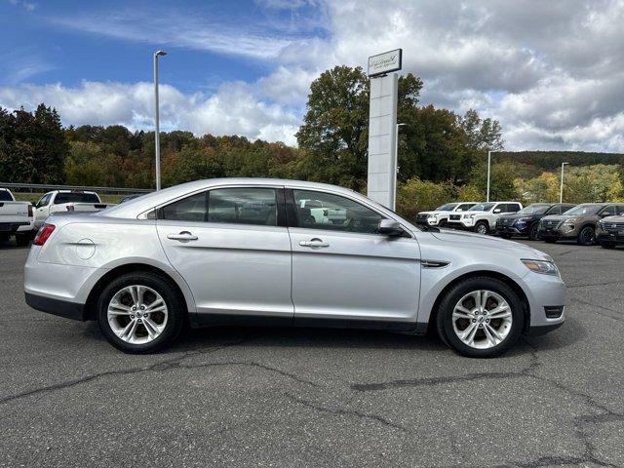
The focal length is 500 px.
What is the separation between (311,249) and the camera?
169 inches

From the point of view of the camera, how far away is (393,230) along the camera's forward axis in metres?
4.33

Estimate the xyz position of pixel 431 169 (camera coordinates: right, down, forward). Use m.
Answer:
(14.56, -7.91, 60.47)

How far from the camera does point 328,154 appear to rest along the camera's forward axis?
179 ft

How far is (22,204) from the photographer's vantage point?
13.3 m

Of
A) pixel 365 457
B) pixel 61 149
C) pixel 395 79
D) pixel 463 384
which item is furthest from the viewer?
pixel 61 149

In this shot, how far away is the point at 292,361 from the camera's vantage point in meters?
4.32

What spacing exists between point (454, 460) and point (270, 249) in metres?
2.24

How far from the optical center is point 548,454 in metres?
2.83

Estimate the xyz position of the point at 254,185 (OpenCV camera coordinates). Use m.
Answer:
(-0.53, -0.44, 4.57)

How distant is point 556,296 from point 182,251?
132 inches

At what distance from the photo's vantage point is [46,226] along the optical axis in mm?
4559

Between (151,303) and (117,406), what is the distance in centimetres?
117

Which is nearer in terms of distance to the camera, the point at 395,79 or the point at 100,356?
the point at 100,356

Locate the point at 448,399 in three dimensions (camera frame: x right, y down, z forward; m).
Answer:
(0.99, 1.19, 3.58)

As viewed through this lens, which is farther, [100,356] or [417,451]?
[100,356]

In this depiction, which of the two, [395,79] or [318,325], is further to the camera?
[395,79]

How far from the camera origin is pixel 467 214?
2548 cm

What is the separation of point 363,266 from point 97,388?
2300 mm

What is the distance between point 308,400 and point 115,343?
1.93 m

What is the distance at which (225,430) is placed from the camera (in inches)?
120

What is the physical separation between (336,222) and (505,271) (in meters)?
1.55

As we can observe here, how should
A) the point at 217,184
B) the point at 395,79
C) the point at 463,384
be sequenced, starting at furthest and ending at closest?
the point at 395,79 → the point at 217,184 → the point at 463,384
